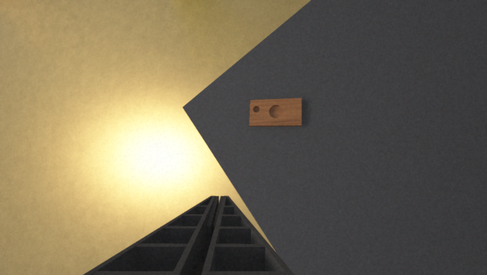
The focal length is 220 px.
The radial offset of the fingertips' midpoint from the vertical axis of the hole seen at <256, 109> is 6 inches.
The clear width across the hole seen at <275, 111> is 1 inch.
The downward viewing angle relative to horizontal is 72°.
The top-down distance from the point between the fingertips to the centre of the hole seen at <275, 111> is 6 inches.
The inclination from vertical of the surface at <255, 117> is 90°.
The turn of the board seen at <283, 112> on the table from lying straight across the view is 3°.
